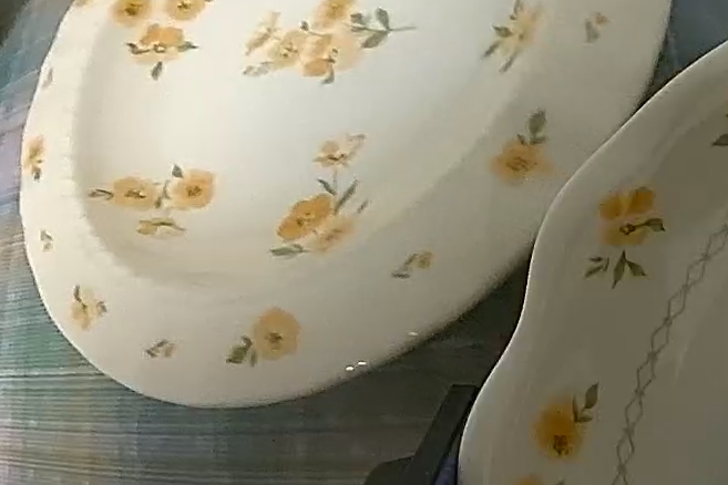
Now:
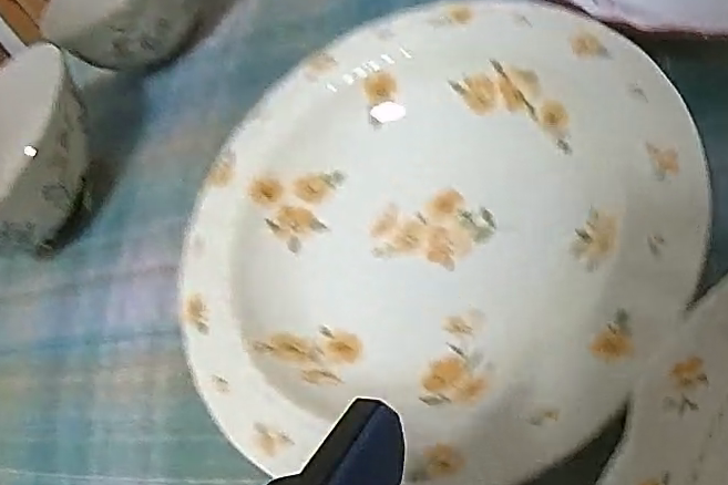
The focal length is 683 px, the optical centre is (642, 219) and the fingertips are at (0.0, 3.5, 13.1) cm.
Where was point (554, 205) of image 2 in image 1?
out of view
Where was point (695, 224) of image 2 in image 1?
[651, 1]
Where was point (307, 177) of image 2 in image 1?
out of view
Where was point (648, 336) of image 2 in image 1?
[573, 146]
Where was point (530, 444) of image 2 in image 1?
[393, 306]
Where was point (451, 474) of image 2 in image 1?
[283, 352]
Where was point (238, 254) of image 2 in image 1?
[88, 83]
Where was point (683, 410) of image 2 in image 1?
[619, 275]
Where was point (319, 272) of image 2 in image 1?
[179, 100]
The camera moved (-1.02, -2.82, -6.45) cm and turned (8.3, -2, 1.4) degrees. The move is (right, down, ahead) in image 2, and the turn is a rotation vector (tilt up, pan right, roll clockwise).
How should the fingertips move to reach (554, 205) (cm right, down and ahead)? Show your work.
In image 1: out of view, so can't triangulate
Depth ≈ 25.0 cm
Right of the camera = (x - centre x) * depth / focal length = (554 - 642) * 25.0 / 683 = -3.2 cm
Down from the camera = (y - centre y) * depth / focal length = (205 - 219) * 25.0 / 683 = -0.5 cm
Offset = (right, down, depth) - fingertips = (-3.2, -0.5, 25.0) - (0.0, 3.5, 13.1) = (-3.2, -4.0, 11.9) cm
Between the fingers? no
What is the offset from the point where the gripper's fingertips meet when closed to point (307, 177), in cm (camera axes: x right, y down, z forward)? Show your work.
In image 1: out of view, so can't triangulate
Depth ≈ 26.0 cm
Right of the camera ≈ -14.0 cm
Down from the camera ≈ -1.7 cm
Offset = (right, down, depth) - fingertips = (-14.0, -1.7, 26.0) - (0.0, 3.5, 13.1) = (-14.0, -5.2, 12.9) cm
Between the fingers? no
